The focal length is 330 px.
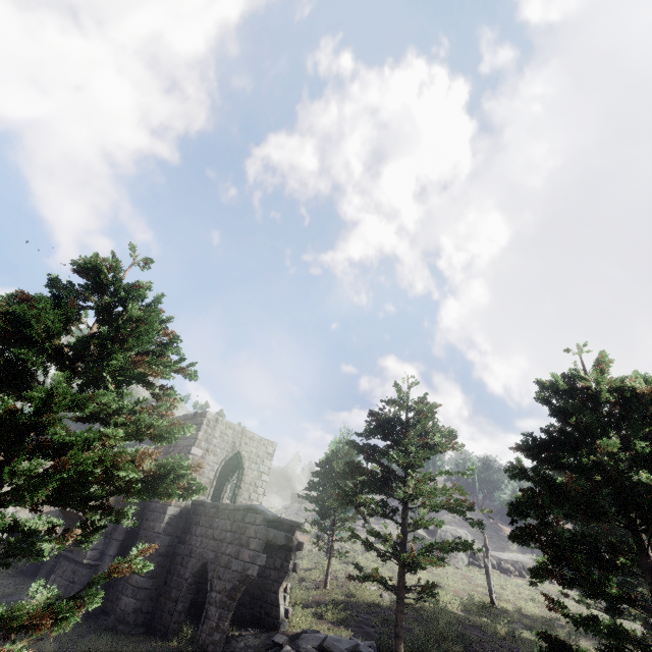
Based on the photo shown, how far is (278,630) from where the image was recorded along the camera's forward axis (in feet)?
44.7

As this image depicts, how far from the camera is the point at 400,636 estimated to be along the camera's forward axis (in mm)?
12117

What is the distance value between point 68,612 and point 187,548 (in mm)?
12688

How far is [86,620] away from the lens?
1420 cm

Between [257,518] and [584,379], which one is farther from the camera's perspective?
[257,518]

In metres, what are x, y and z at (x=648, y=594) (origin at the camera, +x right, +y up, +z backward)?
(13.28, -11.05, -13.42)

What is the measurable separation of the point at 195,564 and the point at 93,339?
13424 millimetres

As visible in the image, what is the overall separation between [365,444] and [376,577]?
18.7ft

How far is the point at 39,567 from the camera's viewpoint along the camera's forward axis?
65.7 ft

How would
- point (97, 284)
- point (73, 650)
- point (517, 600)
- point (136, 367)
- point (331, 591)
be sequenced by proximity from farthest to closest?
1. point (517, 600)
2. point (331, 591)
3. point (73, 650)
4. point (97, 284)
5. point (136, 367)

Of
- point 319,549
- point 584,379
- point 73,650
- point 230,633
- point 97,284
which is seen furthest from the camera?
point 319,549

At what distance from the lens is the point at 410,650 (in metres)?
12.9

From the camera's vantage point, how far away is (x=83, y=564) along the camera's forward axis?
1518cm

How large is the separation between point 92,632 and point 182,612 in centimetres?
365

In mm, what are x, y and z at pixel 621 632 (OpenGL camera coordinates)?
(5599, -5792, -6168)

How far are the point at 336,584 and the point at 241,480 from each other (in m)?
9.50

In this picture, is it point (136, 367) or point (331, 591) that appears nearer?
point (136, 367)

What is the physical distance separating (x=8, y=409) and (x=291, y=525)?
15.1 meters

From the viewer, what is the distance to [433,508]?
13.7 m

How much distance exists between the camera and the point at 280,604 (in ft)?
48.2

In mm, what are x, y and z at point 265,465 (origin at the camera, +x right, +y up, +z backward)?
(-3992, -9158, -21469)

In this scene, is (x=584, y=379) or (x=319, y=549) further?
(x=319, y=549)

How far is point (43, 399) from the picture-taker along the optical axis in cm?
418
